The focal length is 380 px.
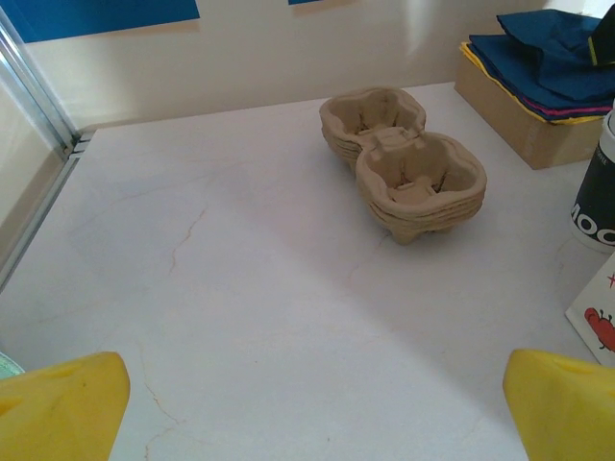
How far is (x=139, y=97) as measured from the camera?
593 millimetres

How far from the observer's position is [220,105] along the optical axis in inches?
24.11

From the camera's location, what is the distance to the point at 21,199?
0.53 m

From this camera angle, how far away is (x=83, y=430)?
3.08 inches

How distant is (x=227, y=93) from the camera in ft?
1.96

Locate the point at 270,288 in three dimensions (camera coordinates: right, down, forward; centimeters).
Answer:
(-3.5, 5.5, 35.5)

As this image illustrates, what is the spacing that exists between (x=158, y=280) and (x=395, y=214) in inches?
9.43

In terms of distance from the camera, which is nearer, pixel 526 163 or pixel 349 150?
pixel 349 150

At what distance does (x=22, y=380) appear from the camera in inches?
2.99

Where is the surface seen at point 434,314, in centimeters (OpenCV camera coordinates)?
(10.7, 7.1, 31.9)

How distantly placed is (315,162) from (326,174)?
1.08 inches

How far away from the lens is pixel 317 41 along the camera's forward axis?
55.2 cm

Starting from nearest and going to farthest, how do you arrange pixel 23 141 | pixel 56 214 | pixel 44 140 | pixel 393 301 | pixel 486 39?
pixel 393 301 → pixel 56 214 → pixel 486 39 → pixel 23 141 → pixel 44 140

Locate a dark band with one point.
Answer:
(596, 192)

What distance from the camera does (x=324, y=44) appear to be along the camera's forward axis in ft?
1.82

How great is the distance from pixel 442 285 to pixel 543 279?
0.09 meters

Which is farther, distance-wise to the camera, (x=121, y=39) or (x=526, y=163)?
(x=121, y=39)

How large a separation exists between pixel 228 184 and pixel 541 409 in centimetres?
42.5
